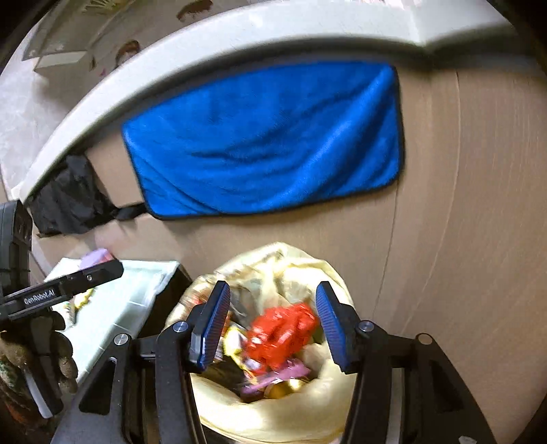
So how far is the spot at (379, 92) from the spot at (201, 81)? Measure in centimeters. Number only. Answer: 19.9
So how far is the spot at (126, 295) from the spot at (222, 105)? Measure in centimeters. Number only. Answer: 33.2
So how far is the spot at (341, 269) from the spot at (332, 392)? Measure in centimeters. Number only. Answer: 20.1
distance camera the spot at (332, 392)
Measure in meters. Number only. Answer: 0.137
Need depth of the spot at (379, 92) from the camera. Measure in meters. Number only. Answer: 0.166
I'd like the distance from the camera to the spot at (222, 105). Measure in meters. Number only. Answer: 0.199
